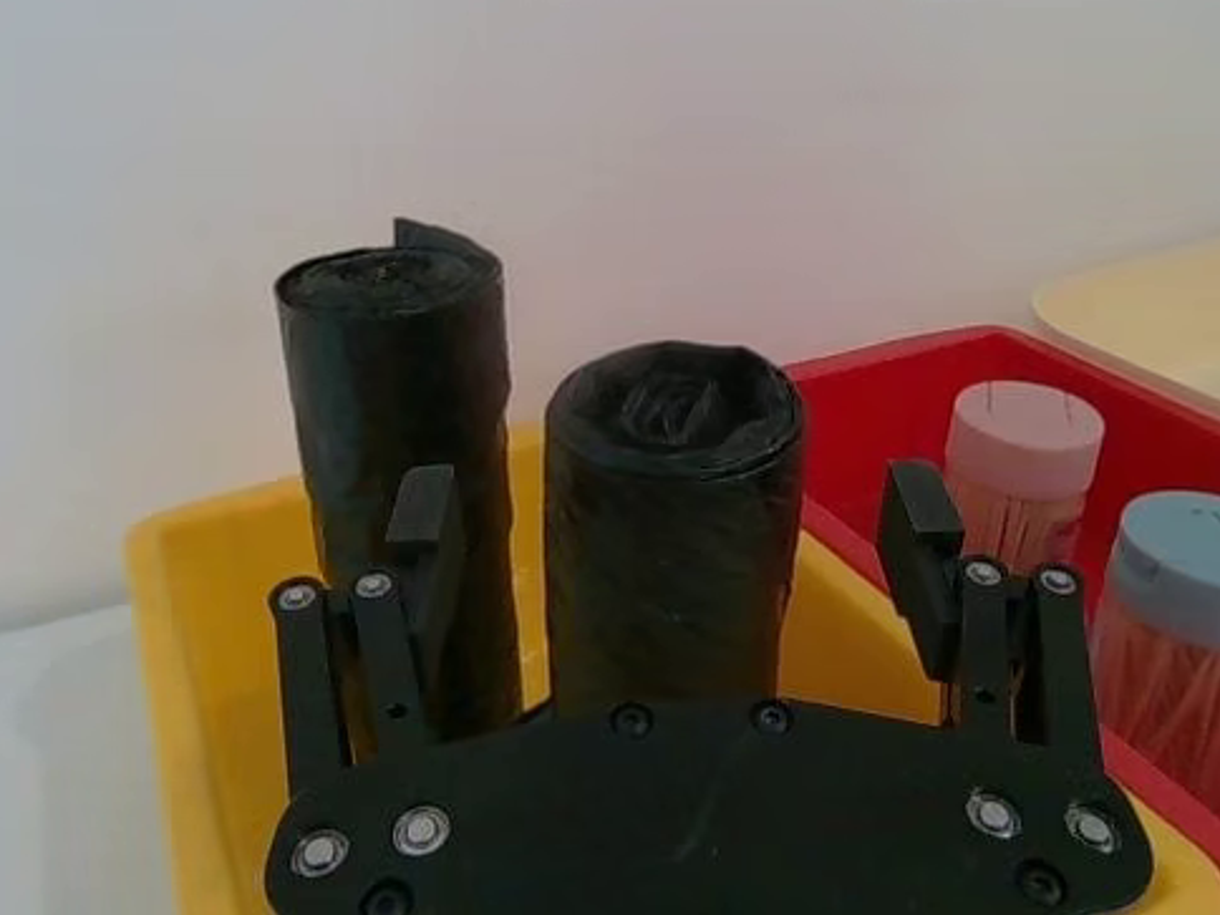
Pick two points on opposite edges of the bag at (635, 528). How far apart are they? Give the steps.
Physical span ≈ 4.1 cm
Edges: (545, 528), (800, 528)
Apparent span = 800 - 545 = 255 px
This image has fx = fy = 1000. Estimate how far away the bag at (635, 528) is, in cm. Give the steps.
Distance from the camera = focal length · physical span / apparent span = 1000 · 4.1 / 255 = 16.1 cm
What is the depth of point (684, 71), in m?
0.406
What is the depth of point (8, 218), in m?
0.313
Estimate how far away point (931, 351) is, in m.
0.424
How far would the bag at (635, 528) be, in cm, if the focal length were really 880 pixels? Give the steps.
Distance from the camera = focal length · physical span / apparent span = 880 · 4.1 / 255 = 14.1 cm
